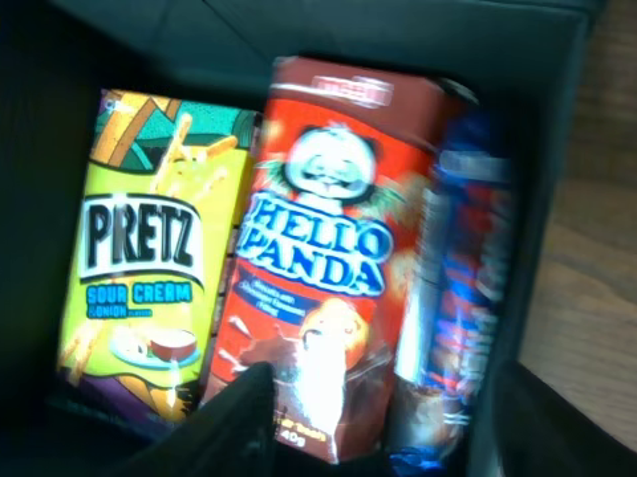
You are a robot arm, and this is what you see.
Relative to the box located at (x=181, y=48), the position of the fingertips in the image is lower.
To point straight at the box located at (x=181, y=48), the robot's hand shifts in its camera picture up.
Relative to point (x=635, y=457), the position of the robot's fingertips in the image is higher.
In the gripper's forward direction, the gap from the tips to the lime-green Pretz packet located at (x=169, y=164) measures 4.2 inches.
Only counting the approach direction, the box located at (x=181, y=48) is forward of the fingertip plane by 4.9 inches.
